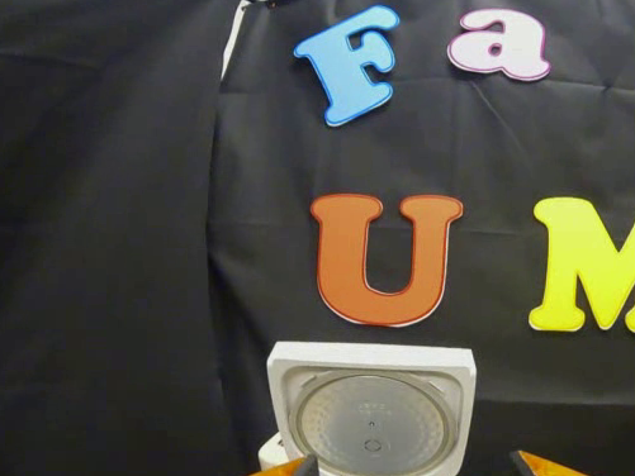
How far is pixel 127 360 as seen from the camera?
707mm

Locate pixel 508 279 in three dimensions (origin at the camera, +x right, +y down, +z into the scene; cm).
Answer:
(34.5, 8.2, 66.9)

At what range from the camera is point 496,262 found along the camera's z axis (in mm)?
682

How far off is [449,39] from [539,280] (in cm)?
61.6

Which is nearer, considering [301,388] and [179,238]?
[301,388]

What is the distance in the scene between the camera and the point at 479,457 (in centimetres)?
63.6

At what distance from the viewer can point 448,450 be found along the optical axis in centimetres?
38.9

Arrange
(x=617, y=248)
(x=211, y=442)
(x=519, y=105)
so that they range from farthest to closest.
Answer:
1. (x=211, y=442)
2. (x=519, y=105)
3. (x=617, y=248)

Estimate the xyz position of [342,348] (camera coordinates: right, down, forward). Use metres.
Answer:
(0.023, 0.130, 0.407)

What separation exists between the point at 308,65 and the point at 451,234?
571 mm

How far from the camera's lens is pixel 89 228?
2.221 ft

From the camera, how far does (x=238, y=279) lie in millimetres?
884

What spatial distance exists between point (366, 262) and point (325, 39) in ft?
2.011

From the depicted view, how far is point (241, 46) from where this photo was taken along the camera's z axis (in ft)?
3.186

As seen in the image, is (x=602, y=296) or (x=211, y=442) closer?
(x=602, y=296)

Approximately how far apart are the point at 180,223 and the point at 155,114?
0.903 ft

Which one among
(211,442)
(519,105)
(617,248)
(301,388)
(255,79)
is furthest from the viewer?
(255,79)

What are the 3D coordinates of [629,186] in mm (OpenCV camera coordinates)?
(562, -130, 581)

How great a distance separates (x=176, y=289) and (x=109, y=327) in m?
0.183

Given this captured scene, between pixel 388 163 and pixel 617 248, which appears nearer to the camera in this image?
pixel 617 248

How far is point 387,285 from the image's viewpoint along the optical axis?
0.764 metres

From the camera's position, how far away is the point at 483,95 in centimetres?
72.1

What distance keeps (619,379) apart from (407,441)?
0.476 metres
